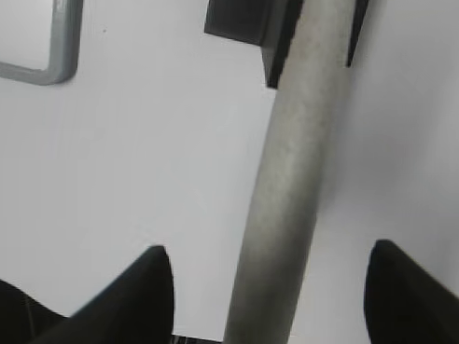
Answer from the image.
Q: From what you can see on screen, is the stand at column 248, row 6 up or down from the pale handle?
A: up
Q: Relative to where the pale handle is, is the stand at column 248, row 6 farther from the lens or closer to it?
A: farther
